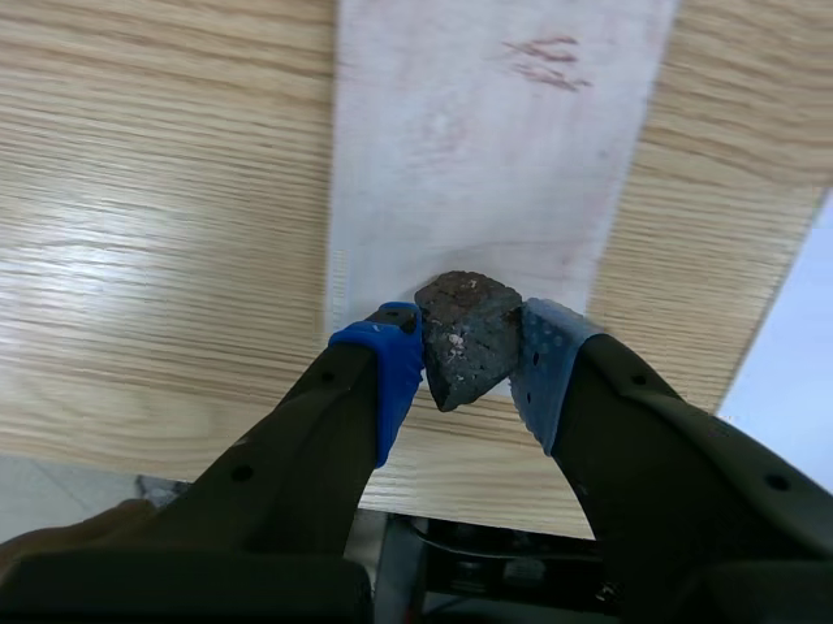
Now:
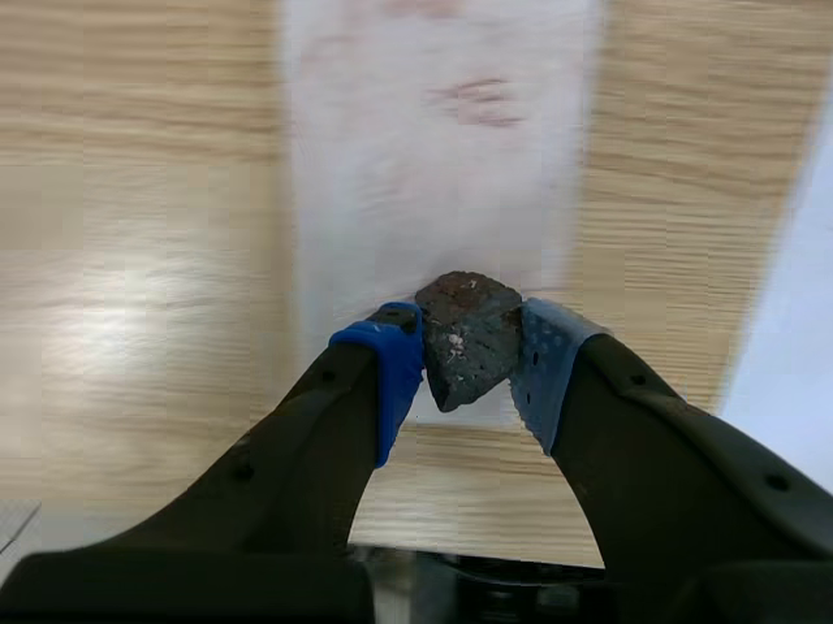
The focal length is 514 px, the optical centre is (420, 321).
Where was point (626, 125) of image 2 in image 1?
[682, 100]
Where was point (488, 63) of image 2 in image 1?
[562, 20]
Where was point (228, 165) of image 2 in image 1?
[264, 107]
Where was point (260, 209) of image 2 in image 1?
[295, 158]
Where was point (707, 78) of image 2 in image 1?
[768, 59]
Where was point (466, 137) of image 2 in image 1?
[527, 97]
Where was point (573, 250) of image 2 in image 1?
[612, 224]
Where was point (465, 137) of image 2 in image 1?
[526, 97]
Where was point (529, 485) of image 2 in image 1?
[537, 457]
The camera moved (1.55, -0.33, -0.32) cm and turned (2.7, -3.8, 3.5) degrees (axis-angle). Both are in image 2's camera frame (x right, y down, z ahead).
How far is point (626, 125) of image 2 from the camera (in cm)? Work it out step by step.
In image 1: (682, 100)
Lens distortion: small
Without the rotation = (682, 100) rotated by (-2.7, 3.8, -3.5) degrees = (707, 104)
Parallax in x = 707 - 626 = 81 px
Pixels from centre = 707 - 420 = 287 px
Depth = (focal length * move right - pixels from centre * move ahead) / parallax = (514 * 1.55 - 287 * (-0.32)) / 81 = (796.7 - (-91.84)) / 81 = 888.54 / 81 = 11.0 cm
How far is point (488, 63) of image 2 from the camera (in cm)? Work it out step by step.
In image 1: (562, 20)
Lens distortion: small
Without the rotation = (562, 20) rotated by (-2.7, 3.8, -3.5) degrees = (577, 37)
Parallax in x = 577 - 488 = 89 px
Pixels from centre = 577 - 420 = 157 px
Depth = (focal length * move right - pixels from centre * move ahead) / parallax = (514 * 1.55 - 157 * (-0.32)) / 89 = (796.7 - (-50.24)) / 89 = 846.94 / 89 = 9.5 cm
